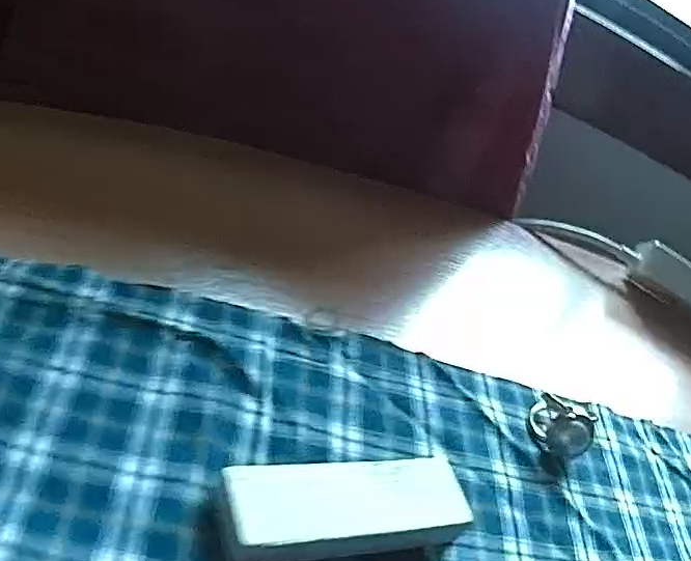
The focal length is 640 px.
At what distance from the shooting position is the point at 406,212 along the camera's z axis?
0.437m

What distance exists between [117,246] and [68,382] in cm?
9.5

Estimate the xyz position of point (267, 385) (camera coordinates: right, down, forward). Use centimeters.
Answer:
(-3.1, 4.2, 24.9)

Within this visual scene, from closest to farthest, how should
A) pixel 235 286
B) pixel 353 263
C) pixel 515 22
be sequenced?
pixel 235 286 < pixel 353 263 < pixel 515 22

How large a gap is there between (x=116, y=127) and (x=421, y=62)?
0.218 metres

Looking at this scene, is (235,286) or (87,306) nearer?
(87,306)

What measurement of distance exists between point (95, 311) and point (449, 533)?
0.541 feet

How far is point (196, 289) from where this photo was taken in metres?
0.286

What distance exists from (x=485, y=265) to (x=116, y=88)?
0.299m

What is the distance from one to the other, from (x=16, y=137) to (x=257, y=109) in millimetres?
178

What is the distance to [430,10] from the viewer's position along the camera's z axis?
0.427 m

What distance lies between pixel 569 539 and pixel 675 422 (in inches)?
6.38

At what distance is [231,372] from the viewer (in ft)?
0.811

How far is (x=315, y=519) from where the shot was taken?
0.633ft

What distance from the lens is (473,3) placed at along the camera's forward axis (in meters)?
0.424

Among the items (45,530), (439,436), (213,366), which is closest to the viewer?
(45,530)

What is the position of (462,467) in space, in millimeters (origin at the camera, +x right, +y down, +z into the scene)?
(51, 76, 257)

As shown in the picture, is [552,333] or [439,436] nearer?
[439,436]

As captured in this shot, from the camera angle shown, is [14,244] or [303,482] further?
[14,244]

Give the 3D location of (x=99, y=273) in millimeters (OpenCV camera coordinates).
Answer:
(-106, -5, 263)

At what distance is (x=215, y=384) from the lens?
24.0cm

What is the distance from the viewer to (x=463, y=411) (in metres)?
0.285

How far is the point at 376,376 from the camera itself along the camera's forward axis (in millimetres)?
280
